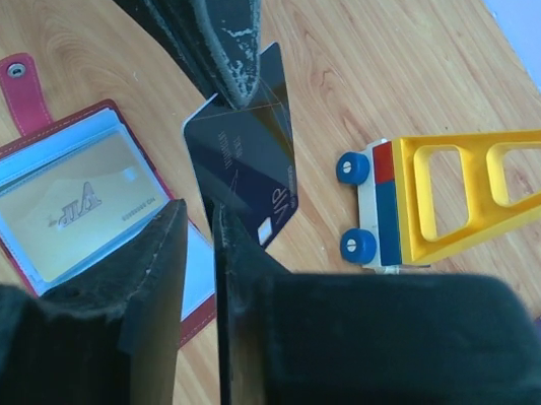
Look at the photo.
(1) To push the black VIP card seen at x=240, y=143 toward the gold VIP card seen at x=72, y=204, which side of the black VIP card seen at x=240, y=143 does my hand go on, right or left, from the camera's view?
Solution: Right.
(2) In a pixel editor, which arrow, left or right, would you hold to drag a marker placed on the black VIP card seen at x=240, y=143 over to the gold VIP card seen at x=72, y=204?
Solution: Left.
